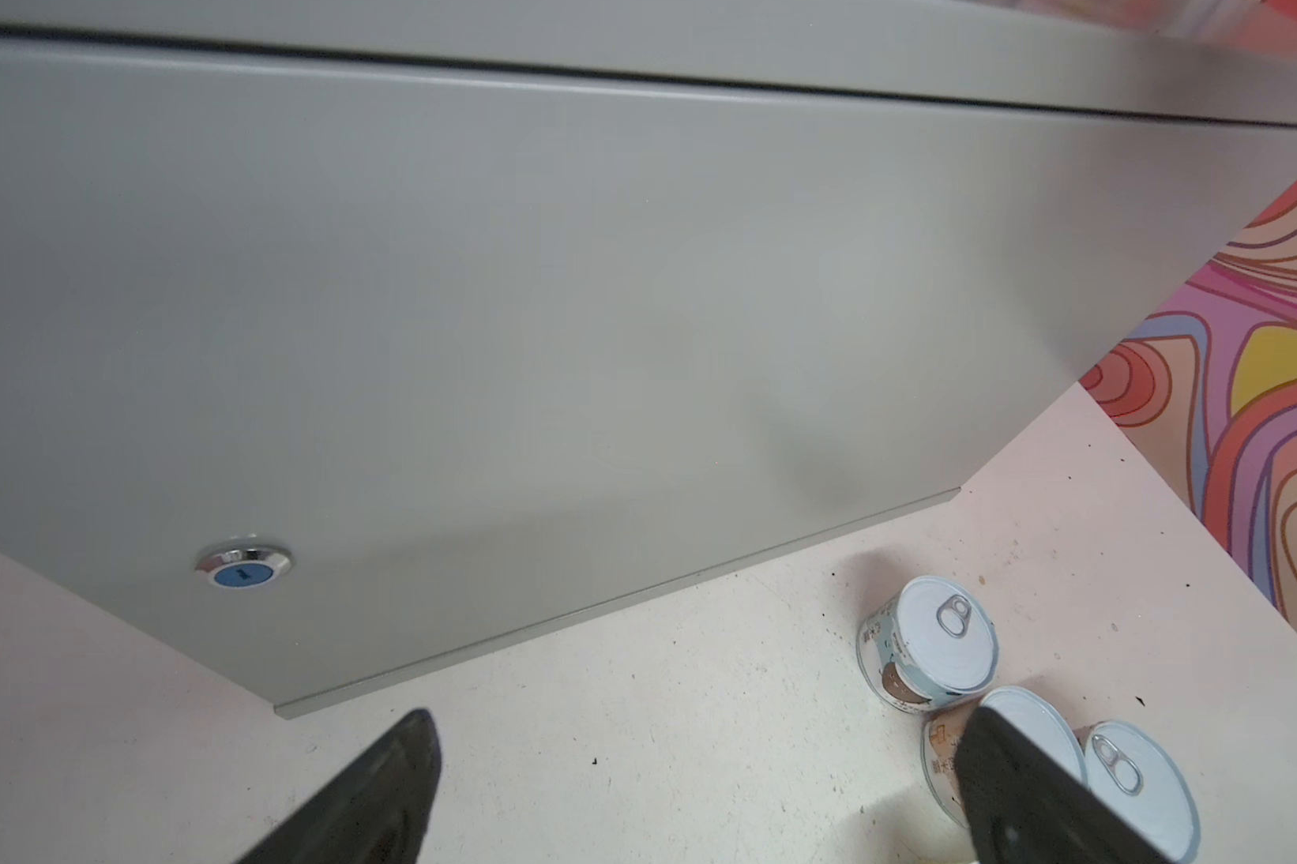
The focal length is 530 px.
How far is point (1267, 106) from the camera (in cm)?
20.7
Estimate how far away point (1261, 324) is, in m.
0.55
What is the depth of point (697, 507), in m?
0.30
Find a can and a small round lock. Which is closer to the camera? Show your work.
Can: pixel (926, 644), depth ≈ 35.6 cm
Small round lock: pixel (242, 565), depth ≈ 18.6 cm
Depths: 18.6 < 35.6
Answer: small round lock
